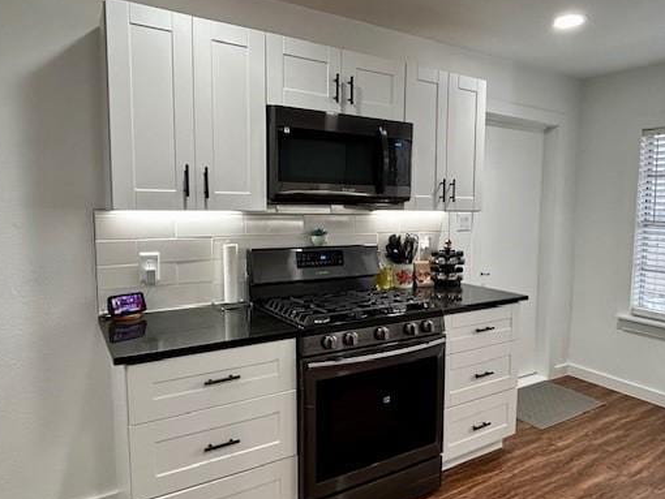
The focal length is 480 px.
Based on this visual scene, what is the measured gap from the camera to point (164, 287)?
2.45 meters

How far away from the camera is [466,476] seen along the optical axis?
2.70 metres

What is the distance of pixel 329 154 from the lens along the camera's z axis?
8.16 ft

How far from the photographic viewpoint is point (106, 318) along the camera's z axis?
227cm

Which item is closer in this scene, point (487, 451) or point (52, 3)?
point (52, 3)

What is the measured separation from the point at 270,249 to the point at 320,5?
137 cm

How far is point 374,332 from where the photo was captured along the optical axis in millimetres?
2241

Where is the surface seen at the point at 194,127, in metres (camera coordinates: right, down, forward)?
(-0.60, -0.54, 2.16)

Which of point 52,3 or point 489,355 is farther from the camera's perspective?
point 489,355

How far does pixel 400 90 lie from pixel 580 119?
7.48ft

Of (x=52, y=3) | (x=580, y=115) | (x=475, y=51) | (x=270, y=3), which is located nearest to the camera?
(x=52, y=3)

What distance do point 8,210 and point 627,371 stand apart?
434 cm

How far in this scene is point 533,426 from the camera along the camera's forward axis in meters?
3.28

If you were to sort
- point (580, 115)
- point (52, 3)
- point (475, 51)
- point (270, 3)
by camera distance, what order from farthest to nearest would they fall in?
1. point (580, 115)
2. point (475, 51)
3. point (270, 3)
4. point (52, 3)

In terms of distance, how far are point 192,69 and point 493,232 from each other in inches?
104

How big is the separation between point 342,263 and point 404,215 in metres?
0.63

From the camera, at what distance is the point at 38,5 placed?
2.13 m

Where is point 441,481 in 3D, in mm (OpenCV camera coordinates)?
(594, 1263, 2597)

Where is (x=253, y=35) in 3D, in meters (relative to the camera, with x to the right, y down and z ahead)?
(-0.36, -0.99, 2.26)

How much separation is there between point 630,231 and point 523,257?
33.2 inches

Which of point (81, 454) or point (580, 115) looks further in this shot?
point (580, 115)

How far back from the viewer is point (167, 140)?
2108mm

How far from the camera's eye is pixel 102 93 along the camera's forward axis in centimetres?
226
